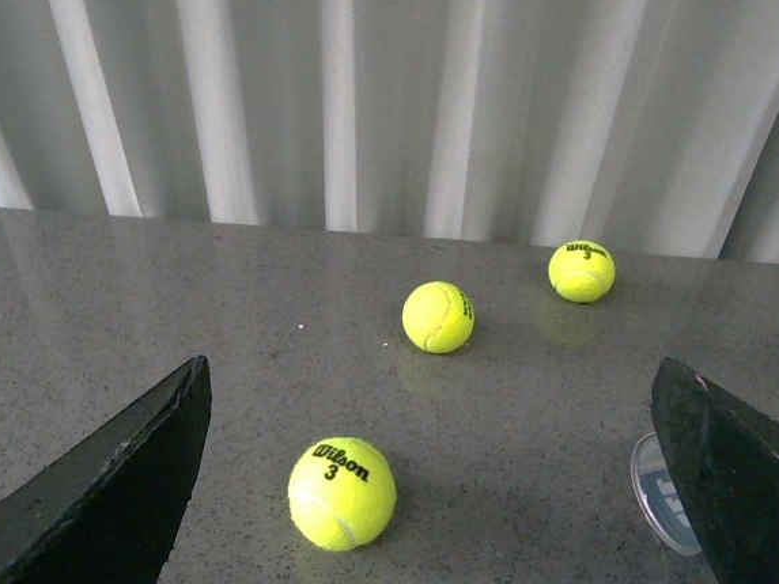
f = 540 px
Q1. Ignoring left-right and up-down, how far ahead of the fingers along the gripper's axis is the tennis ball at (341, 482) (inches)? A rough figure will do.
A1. About 6 inches

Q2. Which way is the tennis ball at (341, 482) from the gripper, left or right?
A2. Left

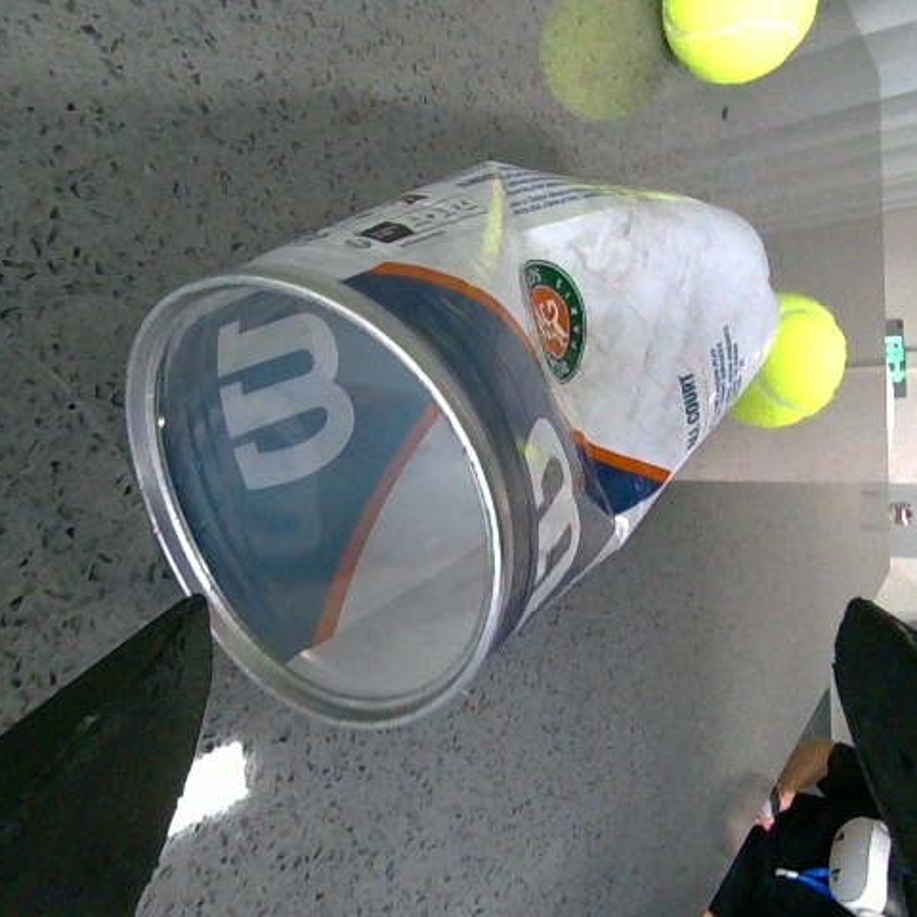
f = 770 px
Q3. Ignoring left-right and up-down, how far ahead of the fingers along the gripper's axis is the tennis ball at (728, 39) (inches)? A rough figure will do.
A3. About 12 inches

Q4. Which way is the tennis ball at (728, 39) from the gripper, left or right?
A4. Right

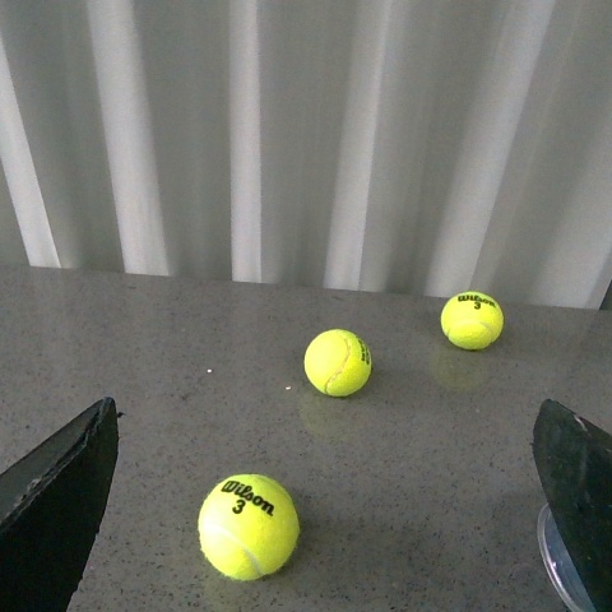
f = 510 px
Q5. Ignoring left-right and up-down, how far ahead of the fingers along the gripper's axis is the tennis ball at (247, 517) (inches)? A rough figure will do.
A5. About 6 inches

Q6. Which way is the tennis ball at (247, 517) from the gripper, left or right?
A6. Left

